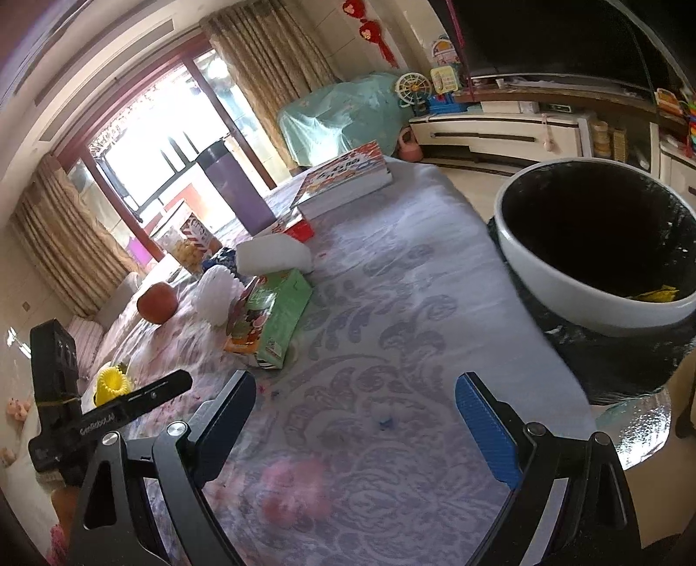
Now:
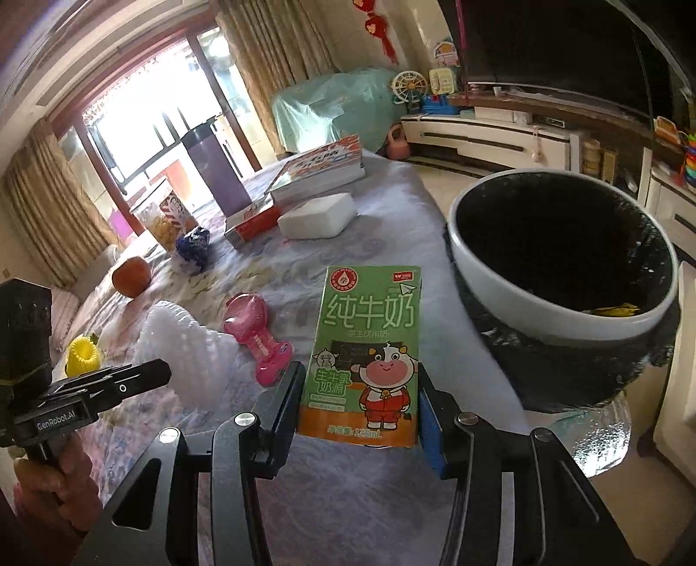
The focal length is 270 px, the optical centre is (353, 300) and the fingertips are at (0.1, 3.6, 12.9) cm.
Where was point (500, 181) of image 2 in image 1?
[533, 174]
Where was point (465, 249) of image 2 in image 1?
[519, 246]
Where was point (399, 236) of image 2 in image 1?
[444, 240]
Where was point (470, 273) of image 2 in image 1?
[526, 271]
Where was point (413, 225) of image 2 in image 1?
[457, 227]
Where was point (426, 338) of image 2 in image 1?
[493, 344]
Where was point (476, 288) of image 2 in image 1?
[534, 286]
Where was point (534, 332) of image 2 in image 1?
[595, 326]
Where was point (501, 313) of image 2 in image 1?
[560, 309]
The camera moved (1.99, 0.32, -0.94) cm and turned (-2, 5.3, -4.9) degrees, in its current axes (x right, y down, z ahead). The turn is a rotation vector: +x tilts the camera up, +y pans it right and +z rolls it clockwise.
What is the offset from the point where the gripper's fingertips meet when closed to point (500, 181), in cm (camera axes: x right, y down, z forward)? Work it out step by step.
In image 1: (533, 174)
Lens distortion: too large to triangulate
Depth by eye ≈ 20.8 cm
Right of the camera ≈ 13.7 cm
Down from the camera ≈ -11.1 cm
Offset = (right, down, depth) - fingertips = (13.7, -11.1, 20.8) - (0.1, 3.6, 12.9) = (13.6, -14.7, 7.9) cm
Between the fingers? no
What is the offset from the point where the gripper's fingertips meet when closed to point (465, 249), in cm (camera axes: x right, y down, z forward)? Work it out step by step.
In image 1: (519, 246)
Lens distortion: too large to triangulate
Depth by eye ≈ 15.4 cm
Right of the camera ≈ 6.9 cm
Down from the camera ≈ -3.1 cm
Offset = (right, down, depth) - fingertips = (6.9, -3.1, 15.4) - (0.1, 3.6, 12.9) = (6.8, -6.7, 2.5) cm
Between the fingers? no
